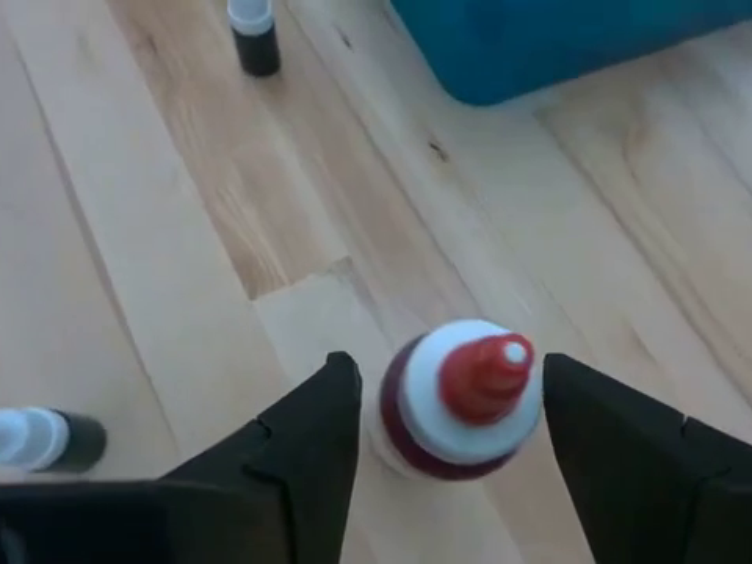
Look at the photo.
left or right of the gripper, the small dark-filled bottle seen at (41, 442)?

left

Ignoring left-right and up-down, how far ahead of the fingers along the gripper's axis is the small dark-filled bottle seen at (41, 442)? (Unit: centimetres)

2.1

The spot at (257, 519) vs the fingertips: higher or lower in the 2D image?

lower

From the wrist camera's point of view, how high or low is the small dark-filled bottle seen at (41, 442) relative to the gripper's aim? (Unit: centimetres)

3.6 down

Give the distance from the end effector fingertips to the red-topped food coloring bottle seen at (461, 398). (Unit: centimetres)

2.1

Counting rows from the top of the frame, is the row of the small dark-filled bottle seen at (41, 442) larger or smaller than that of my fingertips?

larger

